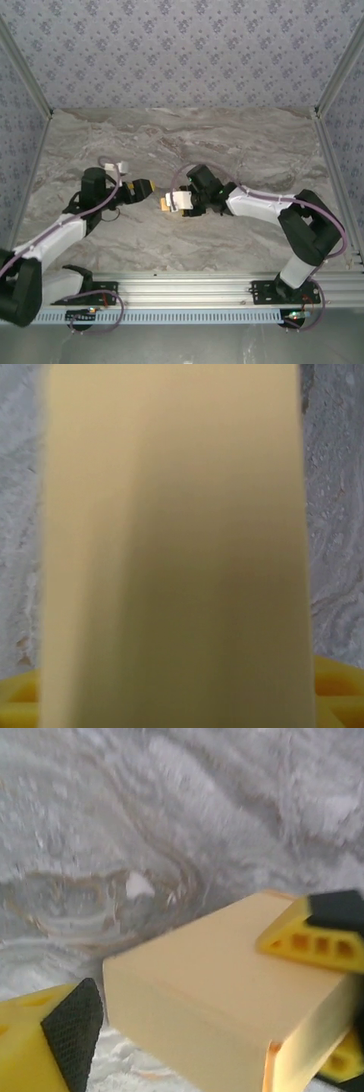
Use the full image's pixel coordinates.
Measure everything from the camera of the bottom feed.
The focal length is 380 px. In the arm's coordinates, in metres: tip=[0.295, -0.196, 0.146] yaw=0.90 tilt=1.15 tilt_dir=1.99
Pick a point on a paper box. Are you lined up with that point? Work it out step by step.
Paper box: pixel (211, 1002)
Going straight down, the gripper lands at: (34, 1031)
Offset right in the image ≈ 0.044 m
Offset up in the image ≈ 0.011 m
Image right, in the arm's axes = (cos(yaw), sin(yaw)) = (cos(0.90), sin(0.90)) = (0.622, 0.783)
Image up, in the arm's axes = (-sin(yaw), cos(yaw)) = (-0.783, 0.622)
Move = offset right × image right + offset up × image up = 0.044 × (0.622, 0.783) + 0.011 × (-0.783, 0.622) = (0.019, 0.041) m
New position = tip + move = (0.295, -0.196) + (0.019, 0.041) = (0.314, -0.155) m
Distance to move = √(0.019² + 0.041²) = 0.045 m
Lined up (within 0.02 m)? 0.045 ≥ 0.02, so no
